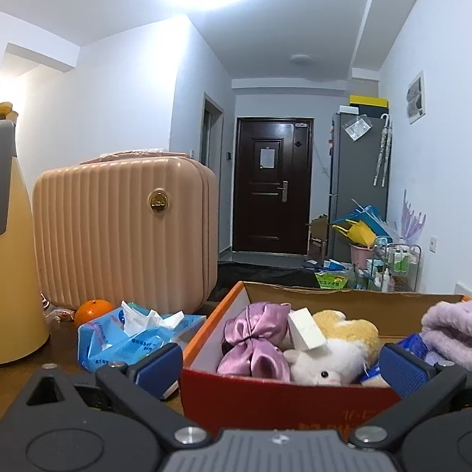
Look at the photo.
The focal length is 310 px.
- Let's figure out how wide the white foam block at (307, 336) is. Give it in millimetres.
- About 27 mm
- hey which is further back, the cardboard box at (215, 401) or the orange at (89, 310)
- The orange
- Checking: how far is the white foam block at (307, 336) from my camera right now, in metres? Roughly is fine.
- About 0.28 m
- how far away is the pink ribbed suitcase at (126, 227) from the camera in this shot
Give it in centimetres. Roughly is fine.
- About 37 cm
